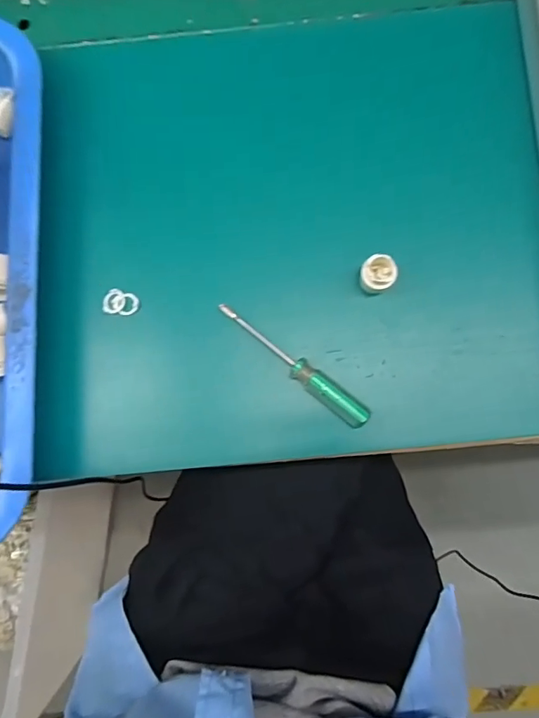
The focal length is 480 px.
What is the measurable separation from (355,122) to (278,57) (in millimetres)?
73

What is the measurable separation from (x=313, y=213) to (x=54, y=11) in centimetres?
23.8

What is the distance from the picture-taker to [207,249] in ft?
1.300

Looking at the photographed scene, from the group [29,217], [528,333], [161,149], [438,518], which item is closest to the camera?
[29,217]

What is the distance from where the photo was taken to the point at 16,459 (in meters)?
0.276

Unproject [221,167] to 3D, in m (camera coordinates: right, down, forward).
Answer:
(-0.039, -0.153, 0.385)

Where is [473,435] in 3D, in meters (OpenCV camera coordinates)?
(0.161, 0.060, 0.380)

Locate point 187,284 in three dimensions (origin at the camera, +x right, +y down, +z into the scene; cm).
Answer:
(-6.7, -6.1, 39.6)

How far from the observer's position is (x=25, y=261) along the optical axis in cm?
29.1

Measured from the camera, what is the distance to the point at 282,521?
404 mm

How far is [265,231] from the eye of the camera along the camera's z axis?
396 mm

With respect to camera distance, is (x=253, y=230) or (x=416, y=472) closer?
(x=253, y=230)

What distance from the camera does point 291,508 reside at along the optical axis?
0.410m

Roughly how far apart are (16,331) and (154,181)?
16.2 cm

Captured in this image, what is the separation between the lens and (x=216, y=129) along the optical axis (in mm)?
376

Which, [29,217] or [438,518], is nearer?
[29,217]

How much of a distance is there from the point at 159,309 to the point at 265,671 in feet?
0.956

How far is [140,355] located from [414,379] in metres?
0.225

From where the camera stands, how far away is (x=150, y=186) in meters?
0.374

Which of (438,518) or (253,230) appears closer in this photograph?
(253,230)

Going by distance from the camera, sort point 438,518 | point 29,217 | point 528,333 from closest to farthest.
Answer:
point 29,217, point 528,333, point 438,518

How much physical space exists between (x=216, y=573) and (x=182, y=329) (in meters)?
0.201

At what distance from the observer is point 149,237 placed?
0.380 metres
